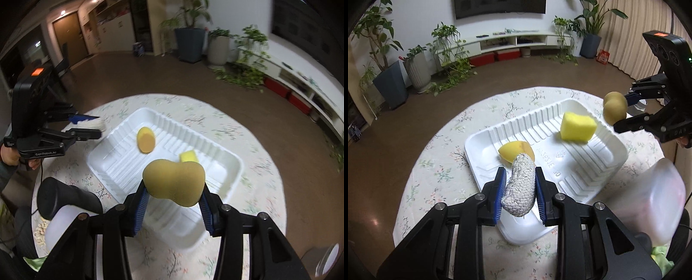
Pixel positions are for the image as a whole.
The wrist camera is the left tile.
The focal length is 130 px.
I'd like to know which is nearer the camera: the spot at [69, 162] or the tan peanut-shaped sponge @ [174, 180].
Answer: the tan peanut-shaped sponge @ [174, 180]
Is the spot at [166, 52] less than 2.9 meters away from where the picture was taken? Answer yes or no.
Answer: yes
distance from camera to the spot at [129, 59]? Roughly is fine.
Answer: 194 centimeters
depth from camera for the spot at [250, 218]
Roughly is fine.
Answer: 7 centimeters
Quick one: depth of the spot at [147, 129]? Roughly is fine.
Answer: 26 centimeters
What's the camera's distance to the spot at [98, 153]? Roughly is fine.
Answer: 26 centimeters
